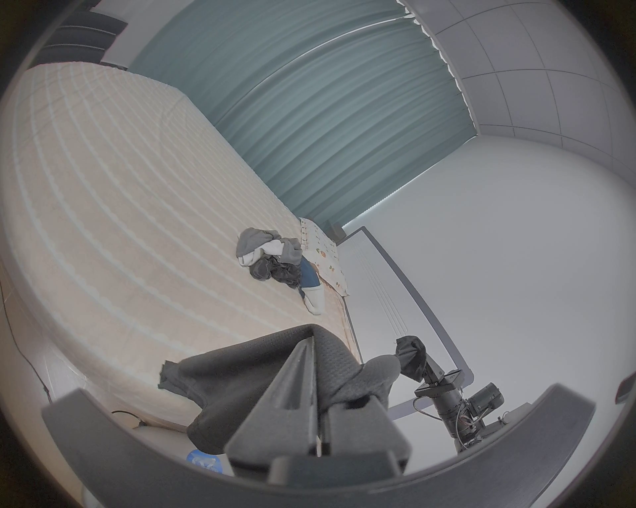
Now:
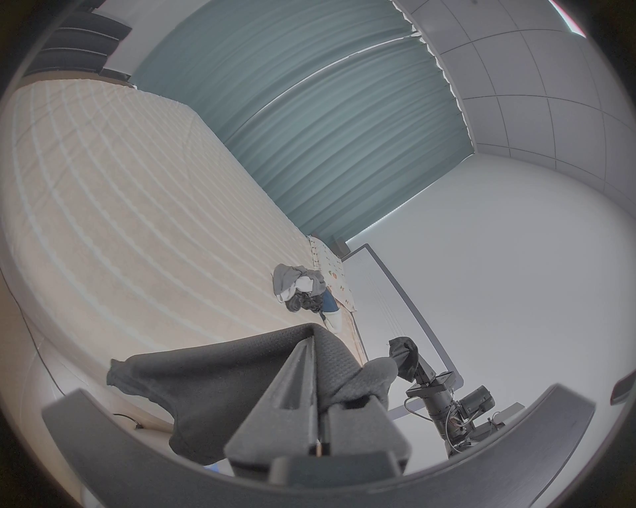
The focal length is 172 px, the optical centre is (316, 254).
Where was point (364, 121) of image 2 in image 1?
[358, 99]
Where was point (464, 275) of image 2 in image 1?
[470, 253]
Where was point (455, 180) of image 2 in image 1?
[458, 161]
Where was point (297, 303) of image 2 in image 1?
[263, 270]
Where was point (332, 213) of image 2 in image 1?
[326, 195]
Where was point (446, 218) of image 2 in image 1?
[449, 197]
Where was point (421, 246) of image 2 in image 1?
[421, 226]
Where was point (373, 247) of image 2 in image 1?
[371, 230]
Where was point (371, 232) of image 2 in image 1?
[369, 216]
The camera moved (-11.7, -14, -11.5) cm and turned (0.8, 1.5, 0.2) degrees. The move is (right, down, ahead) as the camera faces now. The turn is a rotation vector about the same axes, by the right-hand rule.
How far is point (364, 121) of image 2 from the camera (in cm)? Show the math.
Match in image 1: (358, 99)
Lens distortion: too large to triangulate
Estimated depth ~ 142.9 cm
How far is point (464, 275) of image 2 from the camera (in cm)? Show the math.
Match in image 1: (470, 253)
Lens distortion: too large to triangulate
Estimated depth ~ 92.7 cm
